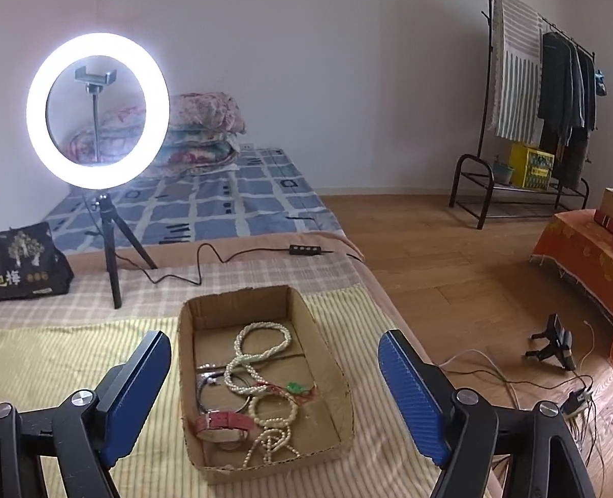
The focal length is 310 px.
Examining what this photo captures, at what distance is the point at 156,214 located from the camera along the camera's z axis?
2.854ft

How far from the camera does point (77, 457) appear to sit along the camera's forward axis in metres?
0.04

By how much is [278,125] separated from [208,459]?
1.65m

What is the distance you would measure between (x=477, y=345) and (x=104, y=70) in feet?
3.83

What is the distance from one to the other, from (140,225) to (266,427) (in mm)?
695

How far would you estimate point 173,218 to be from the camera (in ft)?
2.79

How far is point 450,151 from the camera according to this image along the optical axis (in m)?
1.95

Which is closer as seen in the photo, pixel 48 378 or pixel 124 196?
pixel 48 378

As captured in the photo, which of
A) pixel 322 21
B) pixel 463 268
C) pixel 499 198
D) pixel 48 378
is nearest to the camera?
pixel 48 378

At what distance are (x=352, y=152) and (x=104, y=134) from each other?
136.7cm

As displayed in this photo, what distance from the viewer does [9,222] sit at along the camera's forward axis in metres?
0.64

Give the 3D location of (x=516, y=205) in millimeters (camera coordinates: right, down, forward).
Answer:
(1673, -342, 2059)

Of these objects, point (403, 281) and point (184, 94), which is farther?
point (184, 94)

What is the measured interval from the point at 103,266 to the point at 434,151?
201.2 cm

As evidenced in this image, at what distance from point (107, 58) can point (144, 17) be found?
133.8cm

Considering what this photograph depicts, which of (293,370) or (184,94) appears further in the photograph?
(184,94)

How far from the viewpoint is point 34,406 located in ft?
0.88

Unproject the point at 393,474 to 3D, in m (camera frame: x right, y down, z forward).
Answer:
(0.106, 0.253, 0.277)

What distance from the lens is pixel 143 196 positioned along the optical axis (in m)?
1.00

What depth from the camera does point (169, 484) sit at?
9.54 inches

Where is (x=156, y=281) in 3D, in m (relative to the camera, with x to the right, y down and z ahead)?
(-0.291, 0.063, 0.559)

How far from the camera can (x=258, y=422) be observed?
0.32 metres

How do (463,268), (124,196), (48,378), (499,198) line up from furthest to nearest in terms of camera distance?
(499,198) > (463,268) > (124,196) > (48,378)
